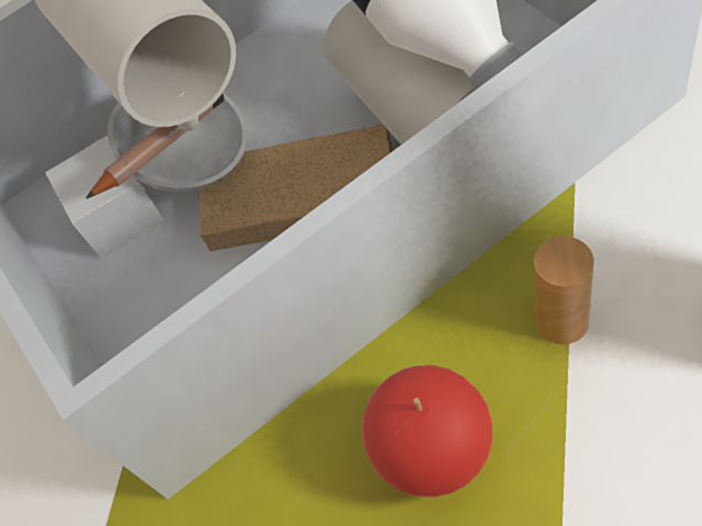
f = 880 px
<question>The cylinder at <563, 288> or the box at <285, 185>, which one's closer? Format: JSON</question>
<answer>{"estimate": "cylinder"}</answer>
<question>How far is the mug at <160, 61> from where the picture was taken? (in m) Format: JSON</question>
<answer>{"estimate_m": 0.485}</answer>
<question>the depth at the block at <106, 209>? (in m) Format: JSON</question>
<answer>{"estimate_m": 0.525}</answer>
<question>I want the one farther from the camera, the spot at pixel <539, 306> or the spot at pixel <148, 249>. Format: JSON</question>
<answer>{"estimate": "spot at pixel <148, 249>"}</answer>
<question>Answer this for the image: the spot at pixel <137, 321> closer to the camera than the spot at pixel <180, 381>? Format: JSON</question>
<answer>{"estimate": false}</answer>
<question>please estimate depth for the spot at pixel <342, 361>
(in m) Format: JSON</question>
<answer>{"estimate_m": 0.485}</answer>
